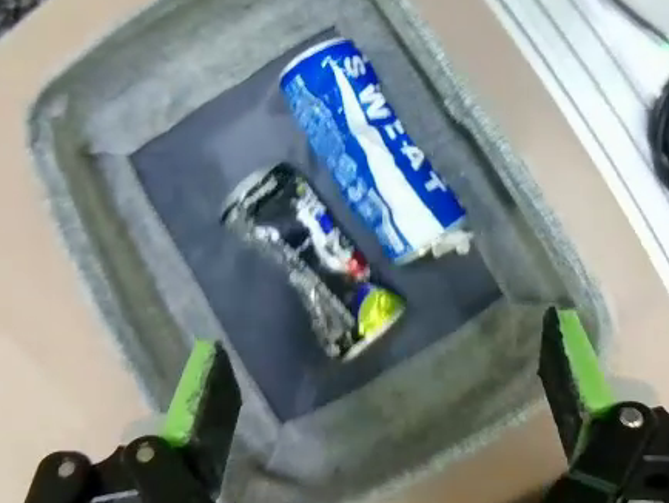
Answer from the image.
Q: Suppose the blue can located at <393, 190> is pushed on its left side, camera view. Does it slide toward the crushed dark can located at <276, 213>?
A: no
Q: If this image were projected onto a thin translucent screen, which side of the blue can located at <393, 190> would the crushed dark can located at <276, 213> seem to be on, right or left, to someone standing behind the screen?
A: right
